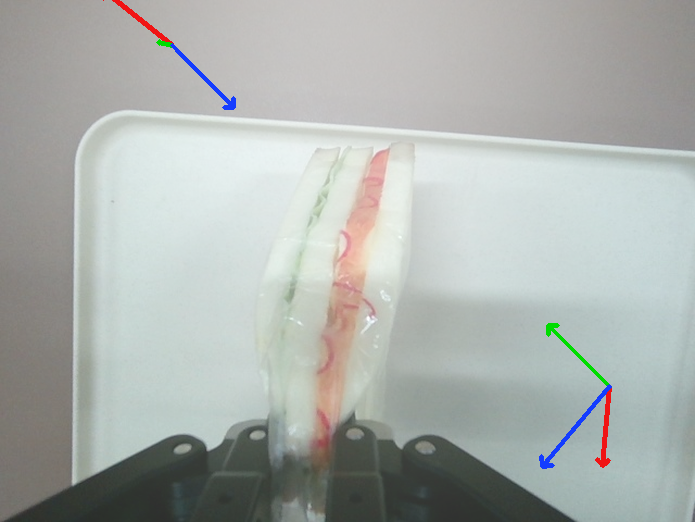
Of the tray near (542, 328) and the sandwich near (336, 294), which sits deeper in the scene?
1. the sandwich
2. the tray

2

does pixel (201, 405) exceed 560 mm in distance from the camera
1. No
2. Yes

1

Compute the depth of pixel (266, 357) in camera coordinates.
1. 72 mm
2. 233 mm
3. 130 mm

3

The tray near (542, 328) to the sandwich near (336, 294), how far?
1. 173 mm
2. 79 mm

1

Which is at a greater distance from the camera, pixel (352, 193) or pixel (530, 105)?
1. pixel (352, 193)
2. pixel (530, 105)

2

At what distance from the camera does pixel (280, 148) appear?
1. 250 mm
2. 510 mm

1

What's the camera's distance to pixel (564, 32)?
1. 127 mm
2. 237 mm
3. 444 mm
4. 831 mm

2

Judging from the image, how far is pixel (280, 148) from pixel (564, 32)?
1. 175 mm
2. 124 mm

1

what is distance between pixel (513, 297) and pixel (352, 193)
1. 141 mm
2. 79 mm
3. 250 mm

1

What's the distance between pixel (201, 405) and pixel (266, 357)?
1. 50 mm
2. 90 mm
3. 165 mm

3

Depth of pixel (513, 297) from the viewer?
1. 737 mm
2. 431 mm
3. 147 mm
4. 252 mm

4

